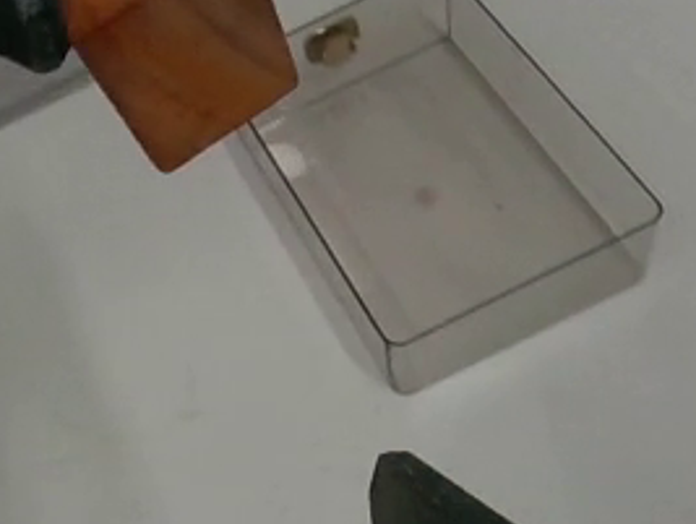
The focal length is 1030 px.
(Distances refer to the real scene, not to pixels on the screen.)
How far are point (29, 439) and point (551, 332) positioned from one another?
30.6 centimetres

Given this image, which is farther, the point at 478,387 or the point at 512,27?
the point at 512,27

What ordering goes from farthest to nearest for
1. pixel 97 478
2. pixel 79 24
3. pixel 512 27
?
pixel 512 27 > pixel 97 478 > pixel 79 24

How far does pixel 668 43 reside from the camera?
2.282 ft

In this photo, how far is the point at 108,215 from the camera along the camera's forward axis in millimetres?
677

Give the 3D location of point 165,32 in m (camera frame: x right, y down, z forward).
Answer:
(-0.028, -0.035, 0.156)

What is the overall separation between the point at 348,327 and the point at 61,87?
312mm

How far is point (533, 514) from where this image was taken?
1.759 ft

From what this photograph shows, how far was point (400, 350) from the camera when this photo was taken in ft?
1.760

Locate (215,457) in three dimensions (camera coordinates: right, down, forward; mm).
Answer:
(-75, 110, 571)

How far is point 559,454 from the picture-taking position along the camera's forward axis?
55.2 cm

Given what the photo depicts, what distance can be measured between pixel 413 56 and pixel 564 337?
23.1 cm

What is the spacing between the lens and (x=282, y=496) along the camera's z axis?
55.4 centimetres

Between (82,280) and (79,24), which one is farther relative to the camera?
(82,280)

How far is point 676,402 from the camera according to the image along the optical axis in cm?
56.2

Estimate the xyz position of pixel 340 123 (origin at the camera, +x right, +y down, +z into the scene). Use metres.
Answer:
(-0.007, -0.090, 0.693)

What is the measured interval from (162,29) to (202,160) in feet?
1.780

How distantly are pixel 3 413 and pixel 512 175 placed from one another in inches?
13.42

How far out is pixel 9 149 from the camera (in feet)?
2.363

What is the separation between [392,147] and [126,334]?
207 millimetres

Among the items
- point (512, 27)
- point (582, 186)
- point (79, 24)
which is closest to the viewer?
point (79, 24)

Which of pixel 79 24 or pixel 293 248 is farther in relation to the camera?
pixel 293 248

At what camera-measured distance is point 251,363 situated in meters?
0.602
